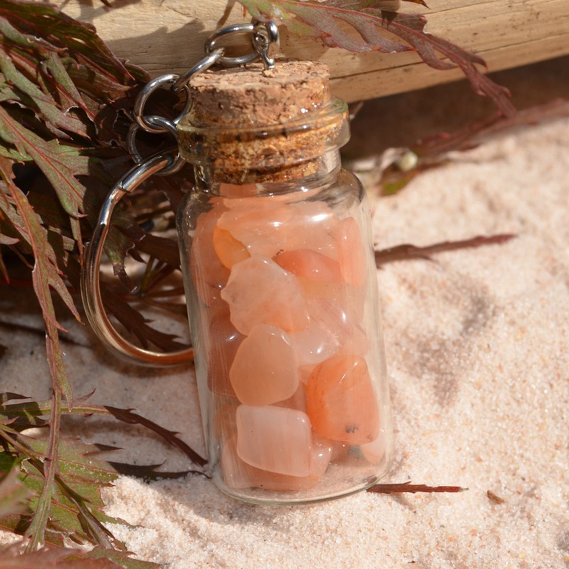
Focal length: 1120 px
**Question:** Judging by depth only, is the spot at <545, 386> nearer to the viewer than the pale pink crystal at <282, 226>? Return a boolean.
**Answer:** False

**Question:** Distance of the keychain from the lens? Report lengths in cm.
**Answer:** 12.6 cm

**Question:** Say the depth of the metal key ring at <94, 271>. Report lengths in cm.
**Answer:** 13.4 cm

**Question:** Check whether the distance from the camera to the spot at <416, 409> exceeds 30 cm. Return a boolean.
**Answer:** False

**Question:** Camera distance of the spot at <487, 32>? Report lengths in cm.
**Answer:** 15.8 cm

**Question:** Is the camera more than 12 cm away from the spot at <524, 292>? Return a boolean.
**Answer:** True

**Question:** How far from the keychain at <269, 278> is the metal key ring at <94, 271>? Report lengths in cm.
**Answer:** 2.2 cm

